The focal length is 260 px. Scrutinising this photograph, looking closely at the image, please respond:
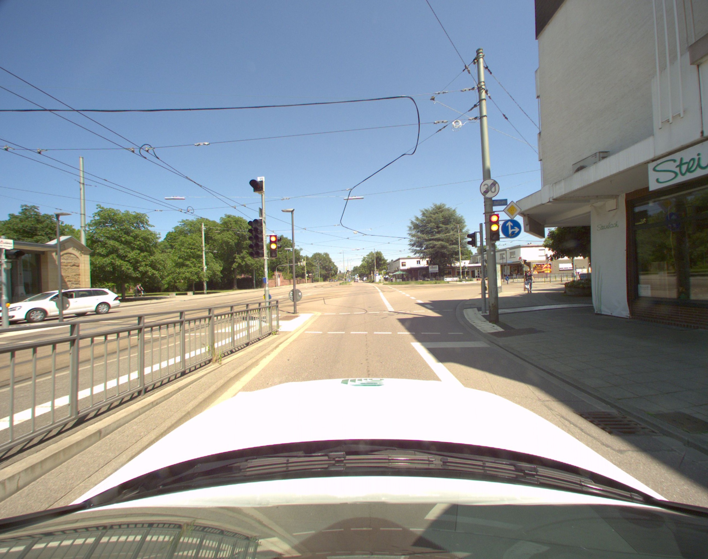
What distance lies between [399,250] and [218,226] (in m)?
33.0

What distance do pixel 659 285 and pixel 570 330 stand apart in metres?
2.51

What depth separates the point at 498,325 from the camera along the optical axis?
787 centimetres

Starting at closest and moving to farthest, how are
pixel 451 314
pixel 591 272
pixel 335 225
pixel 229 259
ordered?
pixel 591 272 < pixel 451 314 < pixel 335 225 < pixel 229 259

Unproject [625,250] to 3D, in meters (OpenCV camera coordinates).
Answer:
(7.05, -0.72, 7.01)

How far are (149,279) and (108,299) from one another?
14.6 m

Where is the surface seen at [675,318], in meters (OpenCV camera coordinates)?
(7.18, 0.90, 6.01)

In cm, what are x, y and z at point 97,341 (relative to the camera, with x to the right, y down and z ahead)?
(-252, 60, 255)

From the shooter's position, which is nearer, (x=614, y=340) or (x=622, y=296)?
(x=614, y=340)

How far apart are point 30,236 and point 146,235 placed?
13.3 meters

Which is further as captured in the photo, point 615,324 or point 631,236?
point 631,236

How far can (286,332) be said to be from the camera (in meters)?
7.70

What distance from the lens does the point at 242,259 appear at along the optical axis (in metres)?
49.4

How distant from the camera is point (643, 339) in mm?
5184

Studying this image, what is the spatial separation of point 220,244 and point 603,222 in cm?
4974

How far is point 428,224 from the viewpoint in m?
60.3

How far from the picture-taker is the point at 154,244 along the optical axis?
2830 centimetres

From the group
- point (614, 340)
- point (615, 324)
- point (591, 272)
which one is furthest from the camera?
point (591, 272)

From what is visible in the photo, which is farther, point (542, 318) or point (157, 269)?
point (157, 269)

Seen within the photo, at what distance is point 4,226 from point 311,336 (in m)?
37.6

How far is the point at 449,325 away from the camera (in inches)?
331

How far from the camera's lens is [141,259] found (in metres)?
26.0

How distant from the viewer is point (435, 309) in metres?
12.1
